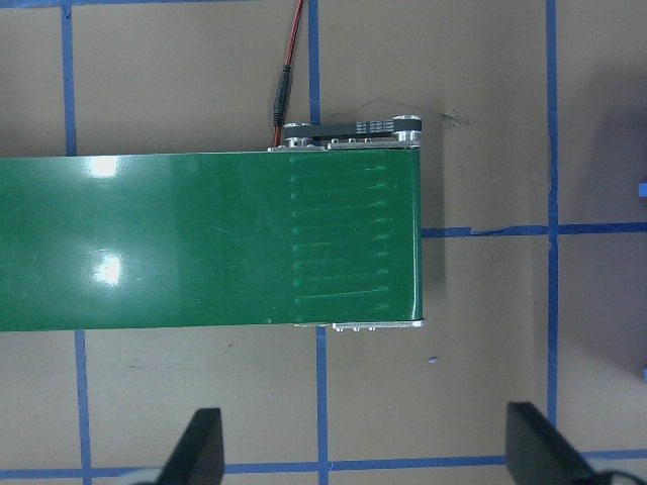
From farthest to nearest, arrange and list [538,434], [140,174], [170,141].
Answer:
1. [170,141]
2. [140,174]
3. [538,434]

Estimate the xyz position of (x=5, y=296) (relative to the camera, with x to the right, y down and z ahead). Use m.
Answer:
(-0.280, 0.049, 0.402)

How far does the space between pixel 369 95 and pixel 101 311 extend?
1.051ft

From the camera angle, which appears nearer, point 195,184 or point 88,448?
point 195,184

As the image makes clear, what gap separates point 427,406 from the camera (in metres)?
0.48

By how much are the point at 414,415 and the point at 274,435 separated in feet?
0.48

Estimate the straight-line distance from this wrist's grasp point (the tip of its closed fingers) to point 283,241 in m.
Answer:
0.26

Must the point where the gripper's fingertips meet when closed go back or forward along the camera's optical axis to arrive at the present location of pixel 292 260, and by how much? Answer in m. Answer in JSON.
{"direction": "forward", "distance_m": 0.246}

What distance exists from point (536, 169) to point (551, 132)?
3.9 centimetres

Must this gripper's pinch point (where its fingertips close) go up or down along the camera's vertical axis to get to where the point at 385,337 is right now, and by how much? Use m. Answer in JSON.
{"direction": "down", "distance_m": 0.041}

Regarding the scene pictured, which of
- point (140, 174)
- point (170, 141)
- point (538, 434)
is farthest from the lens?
point (170, 141)

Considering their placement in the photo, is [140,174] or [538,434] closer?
[538,434]

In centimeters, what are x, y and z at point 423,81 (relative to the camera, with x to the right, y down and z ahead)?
(9.3, -15.8, 46.6)

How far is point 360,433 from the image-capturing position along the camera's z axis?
484mm

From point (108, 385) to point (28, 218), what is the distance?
187 mm

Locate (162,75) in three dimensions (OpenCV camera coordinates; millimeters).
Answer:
(-165, -162, 461)

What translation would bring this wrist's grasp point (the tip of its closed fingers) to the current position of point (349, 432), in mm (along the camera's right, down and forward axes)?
(9, 140, 324)

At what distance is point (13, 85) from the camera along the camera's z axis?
18.08 inches

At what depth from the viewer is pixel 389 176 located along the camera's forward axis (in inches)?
15.89

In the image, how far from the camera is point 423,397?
1.584 ft

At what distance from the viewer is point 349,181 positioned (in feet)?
1.32

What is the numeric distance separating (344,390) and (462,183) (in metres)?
0.24

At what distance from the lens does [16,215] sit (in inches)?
15.74

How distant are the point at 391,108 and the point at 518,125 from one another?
129mm

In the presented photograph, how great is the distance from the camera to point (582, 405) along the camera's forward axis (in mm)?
486

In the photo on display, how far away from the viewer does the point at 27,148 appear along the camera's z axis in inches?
18.22

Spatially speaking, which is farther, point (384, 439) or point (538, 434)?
point (384, 439)
